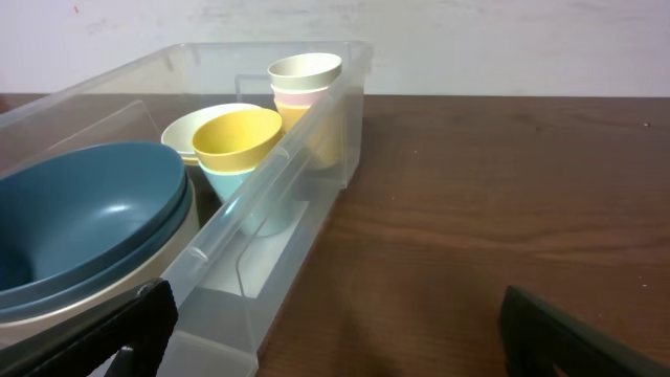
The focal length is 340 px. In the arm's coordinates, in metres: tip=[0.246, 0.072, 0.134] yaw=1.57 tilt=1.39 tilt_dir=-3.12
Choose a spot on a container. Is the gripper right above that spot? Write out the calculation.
Container: pixel (231, 272)
Spot straight below the gripper: below the picture
Offset right in the picture ≈ -0.055 m
Offset up in the picture ≈ 0.056 m
Picture right, in the arm's axes = (cos(yaw), sin(yaw)) = (cos(1.57), sin(1.57)) = (0.001, 1.000)
Picture up, in the arm's axes = (-sin(yaw), cos(yaw)) = (-1.000, 0.001)
Move = offset right × picture right + offset up × picture up = -0.055 × (0.001, 1.000) + 0.056 × (-1.000, 0.001) = (-0.056, -0.055) m
New position = tip + move = (0.246, 0.072) + (-0.056, -0.055) = (0.190, 0.017) m
Length of the move = √((-0.056)² + (-0.055)²) = 0.078 m
Lined up (within 0.02 m)? 0.078 ≥ 0.02, so no
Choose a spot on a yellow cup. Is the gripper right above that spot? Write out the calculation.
Yellow cup: pixel (236, 139)
Spot straight below the gripper: below the picture
Offset right in the picture ≈ -0.092 m
Offset up in the picture ≈ 0.211 m
Picture right, in the arm's axes = (cos(yaw), sin(yaw)) = (cos(1.57), sin(1.57)) = (0.001, 1.000)
Picture up, in the arm's axes = (-sin(yaw), cos(yaw)) = (-1.000, 0.001)
Move = offset right × picture right + offset up × picture up = -0.092 × (0.001, 1.000) + 0.211 × (-1.000, 0.001) = (-0.211, -0.092) m
New position = tip + move = (0.246, 0.072) + (-0.211, -0.092) = (0.035, -0.020) m
Length of the move = √((-0.211)² + (-0.092)²) = 0.230 m
Lined up (within 0.02 m)? 0.230 ≥ 0.02, so no
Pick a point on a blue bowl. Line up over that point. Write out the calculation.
Blue bowl: pixel (87, 203)
Spot straight below the gripper: below the picture
Offset right in the picture ≈ -0.237 m
Offset up in the picture ≈ 0.185 m
Picture right, in the arm's axes = (cos(yaw), sin(yaw)) = (cos(1.57), sin(1.57)) = (0.001, 1.000)
Picture up, in the arm's axes = (-sin(yaw), cos(yaw)) = (-1.000, 0.001)
Move = offset right × picture right + offset up × picture up = -0.237 × (0.001, 1.000) + 0.185 × (-1.000, 0.001) = (-0.185, -0.237) m
New position = tip + move = (0.246, 0.072) + (-0.185, -0.237) = (0.061, -0.165) m
Length of the move = √((-0.185)² + (-0.237)²) = 0.301 m
Lined up to begin with (within 0.02 m)? 0.301 ≥ 0.02, so no
